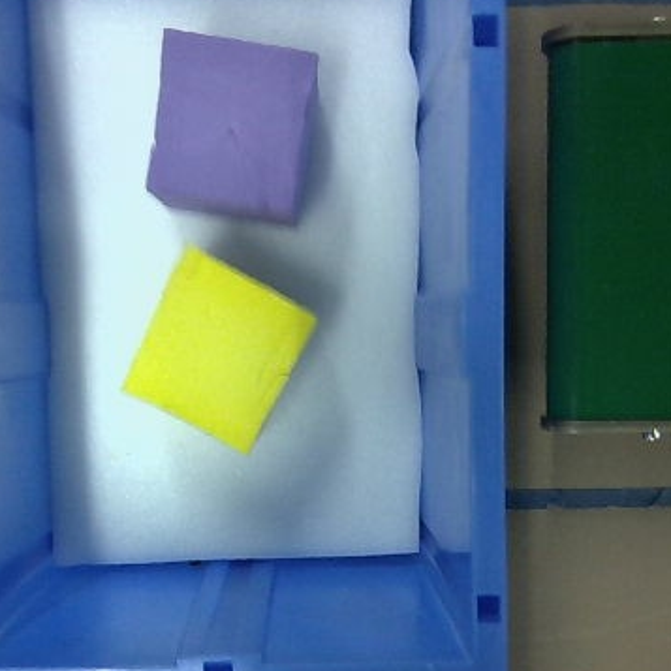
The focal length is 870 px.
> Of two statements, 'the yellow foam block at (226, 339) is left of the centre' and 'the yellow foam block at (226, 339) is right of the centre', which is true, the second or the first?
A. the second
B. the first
B
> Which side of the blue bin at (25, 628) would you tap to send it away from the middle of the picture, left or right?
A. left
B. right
B
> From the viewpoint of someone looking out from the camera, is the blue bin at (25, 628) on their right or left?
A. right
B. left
B
